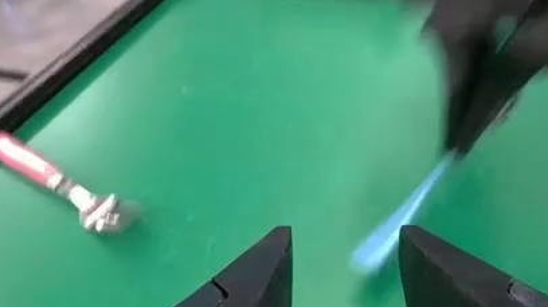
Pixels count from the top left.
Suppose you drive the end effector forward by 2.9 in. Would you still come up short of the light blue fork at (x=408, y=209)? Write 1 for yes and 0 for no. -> 1
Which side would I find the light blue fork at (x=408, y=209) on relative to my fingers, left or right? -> right
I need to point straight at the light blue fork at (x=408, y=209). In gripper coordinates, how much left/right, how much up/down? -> right by 2.1 in, then down by 2.4 in
